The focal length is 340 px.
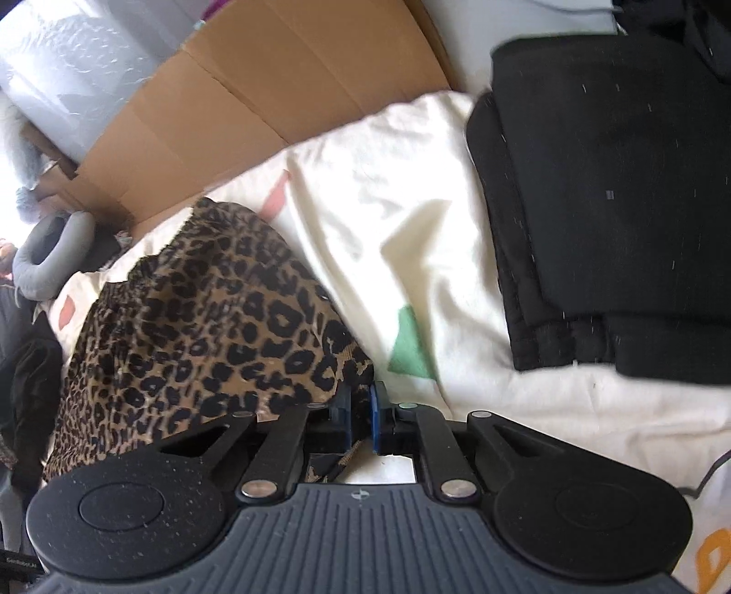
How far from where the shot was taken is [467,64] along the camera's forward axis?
266 millimetres

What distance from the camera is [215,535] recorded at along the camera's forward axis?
0.135 ft

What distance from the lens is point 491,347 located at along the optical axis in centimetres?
16.1

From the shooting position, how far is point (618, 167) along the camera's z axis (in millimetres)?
128

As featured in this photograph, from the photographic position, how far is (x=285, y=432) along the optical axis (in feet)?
0.258

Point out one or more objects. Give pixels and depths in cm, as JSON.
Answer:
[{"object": "cream sheet", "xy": [411, 220], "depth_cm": 21.0}]

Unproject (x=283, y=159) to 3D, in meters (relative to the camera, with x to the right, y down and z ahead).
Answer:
(-0.090, -0.170, 0.351)

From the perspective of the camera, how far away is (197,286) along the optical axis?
30.9 cm

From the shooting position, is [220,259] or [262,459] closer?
[262,459]

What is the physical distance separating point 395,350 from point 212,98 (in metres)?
0.382

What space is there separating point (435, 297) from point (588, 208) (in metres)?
0.096

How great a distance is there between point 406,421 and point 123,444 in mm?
299

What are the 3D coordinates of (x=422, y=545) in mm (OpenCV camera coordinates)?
(9, 36, 42)

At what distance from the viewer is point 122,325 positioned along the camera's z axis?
338 mm

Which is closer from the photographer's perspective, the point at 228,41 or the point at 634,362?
the point at 634,362

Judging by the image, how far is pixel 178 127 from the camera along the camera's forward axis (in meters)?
0.388

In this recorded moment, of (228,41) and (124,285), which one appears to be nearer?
(228,41)

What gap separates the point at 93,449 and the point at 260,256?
30.6 cm
